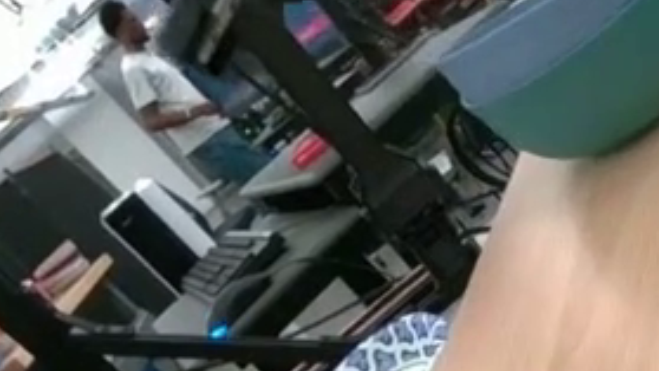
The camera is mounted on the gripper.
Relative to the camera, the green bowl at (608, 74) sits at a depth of 43.2 centimetres.
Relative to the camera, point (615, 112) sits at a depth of 44.5 centimetres.
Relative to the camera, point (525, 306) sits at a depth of 38.1 centimetres.
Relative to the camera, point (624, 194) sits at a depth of 40.7 centimetres.
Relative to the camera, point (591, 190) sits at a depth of 44.7 centimetres.
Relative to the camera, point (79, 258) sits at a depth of 351.8 centimetres.
